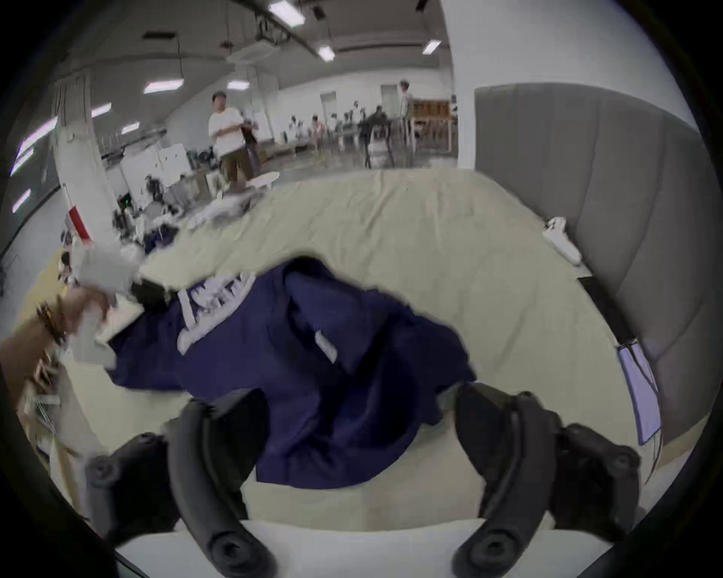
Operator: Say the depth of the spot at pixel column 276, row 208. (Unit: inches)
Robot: About 23.4 inches.
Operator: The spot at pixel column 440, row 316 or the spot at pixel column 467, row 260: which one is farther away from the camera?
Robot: The spot at pixel column 467, row 260.
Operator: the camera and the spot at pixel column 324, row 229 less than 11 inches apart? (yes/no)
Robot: No.
